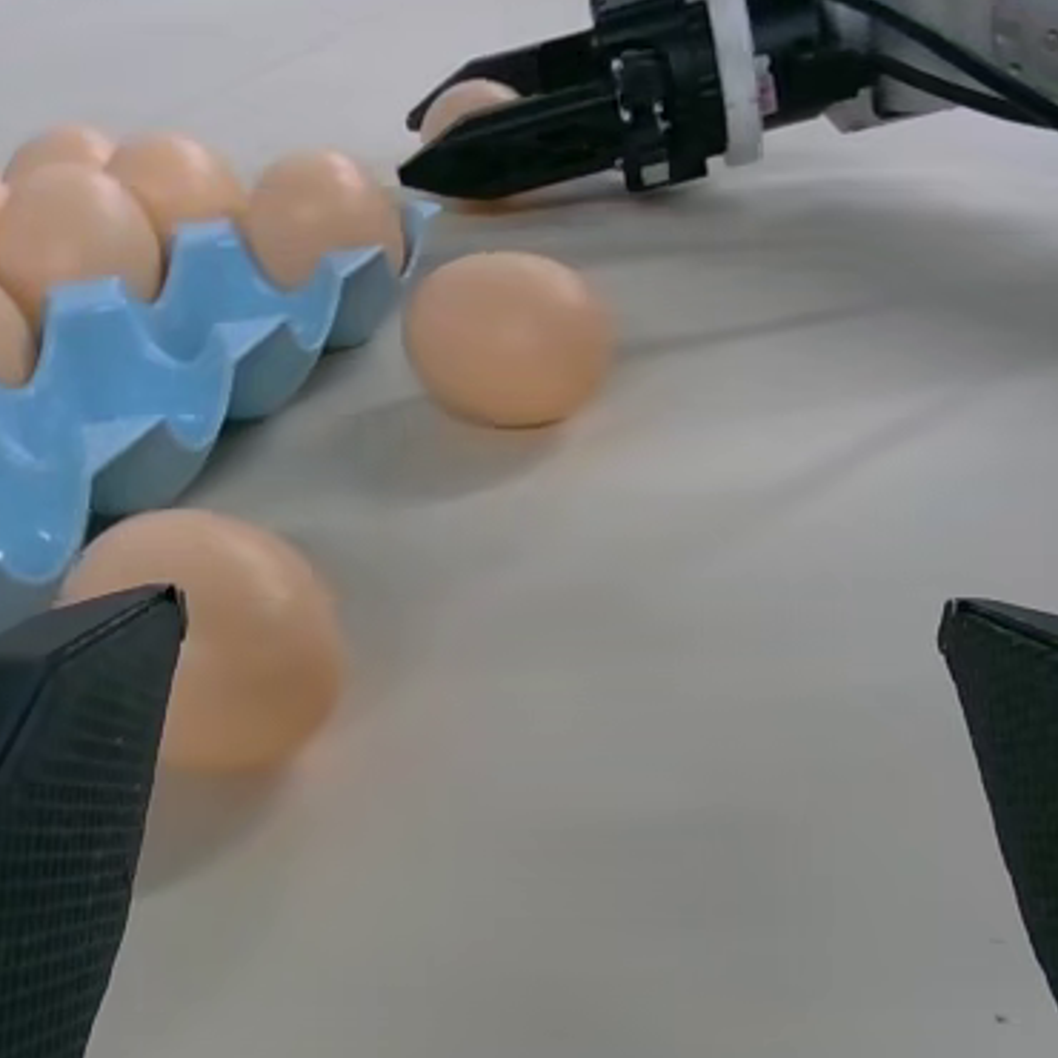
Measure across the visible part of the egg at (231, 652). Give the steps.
Physical size: about 4.7 cm
Endpoints: (148, 515), (295, 757)
Apparent size = sqrt((295 - 148)^2 + (757 - 515)^2) = 283 px
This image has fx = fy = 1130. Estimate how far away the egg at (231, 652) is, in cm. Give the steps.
Depth = focal length * physical size / apparent size = 1130 * 4.7 / 283 = 18.8 cm
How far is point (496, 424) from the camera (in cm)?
27.4
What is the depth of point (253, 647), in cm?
17.5
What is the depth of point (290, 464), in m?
0.274
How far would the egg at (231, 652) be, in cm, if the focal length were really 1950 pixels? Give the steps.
Depth = focal length * physical size / apparent size = 1950 * 4.7 / 283 = 32.4 cm
